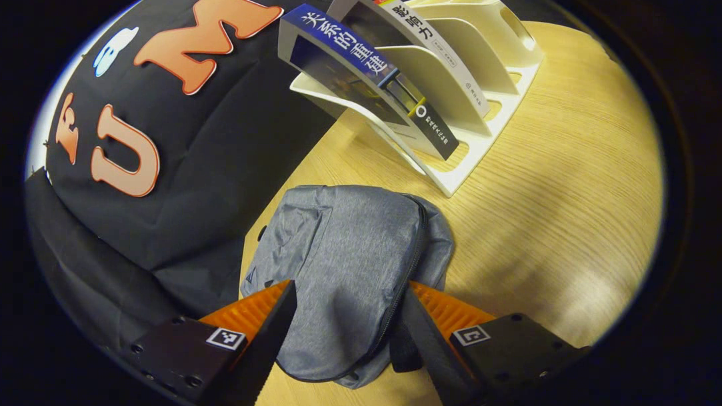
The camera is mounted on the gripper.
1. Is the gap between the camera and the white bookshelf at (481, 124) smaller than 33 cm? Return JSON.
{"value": true}
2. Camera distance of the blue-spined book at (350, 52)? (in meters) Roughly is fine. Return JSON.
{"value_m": 0.14}
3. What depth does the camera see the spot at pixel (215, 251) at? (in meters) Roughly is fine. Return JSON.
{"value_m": 0.67}
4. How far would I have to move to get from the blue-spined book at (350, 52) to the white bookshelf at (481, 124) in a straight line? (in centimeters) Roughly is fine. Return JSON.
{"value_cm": 17}
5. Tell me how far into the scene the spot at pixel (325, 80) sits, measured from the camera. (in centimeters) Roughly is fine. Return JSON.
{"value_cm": 24}
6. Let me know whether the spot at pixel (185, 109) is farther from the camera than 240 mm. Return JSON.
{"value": true}
